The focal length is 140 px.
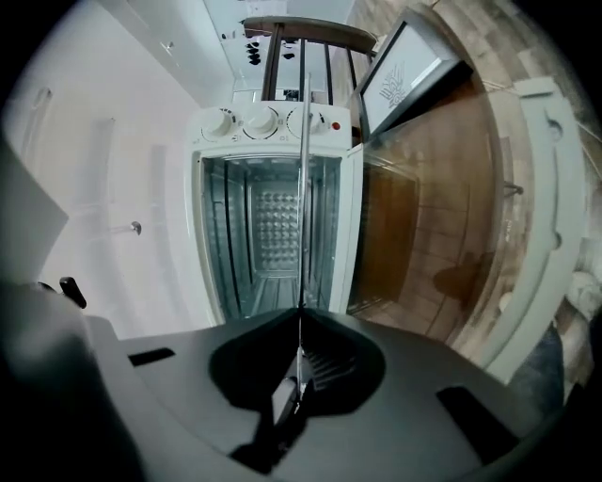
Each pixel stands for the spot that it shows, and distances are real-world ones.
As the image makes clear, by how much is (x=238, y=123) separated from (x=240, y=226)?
0.239 metres

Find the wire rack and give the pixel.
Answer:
(304, 187)

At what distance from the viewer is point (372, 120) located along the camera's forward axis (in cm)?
13.5

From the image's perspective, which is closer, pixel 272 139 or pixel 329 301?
pixel 272 139

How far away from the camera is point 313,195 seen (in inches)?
16.32

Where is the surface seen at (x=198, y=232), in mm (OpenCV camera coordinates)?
(-154, -9, 190)

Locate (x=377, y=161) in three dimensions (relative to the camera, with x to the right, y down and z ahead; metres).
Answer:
(0.090, -0.089, 0.141)

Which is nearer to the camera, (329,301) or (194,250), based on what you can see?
(194,250)

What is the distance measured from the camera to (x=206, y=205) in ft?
0.637

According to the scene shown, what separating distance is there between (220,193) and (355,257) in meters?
0.248

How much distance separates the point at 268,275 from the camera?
476 mm

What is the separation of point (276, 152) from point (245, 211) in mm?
247

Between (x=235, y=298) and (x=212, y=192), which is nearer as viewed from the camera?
(x=212, y=192)

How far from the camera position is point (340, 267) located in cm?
21.6

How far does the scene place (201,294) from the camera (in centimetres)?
21.0

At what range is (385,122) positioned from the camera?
4.42 inches

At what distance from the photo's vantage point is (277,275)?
47.5 cm

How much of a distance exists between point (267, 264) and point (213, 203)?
31.1 cm
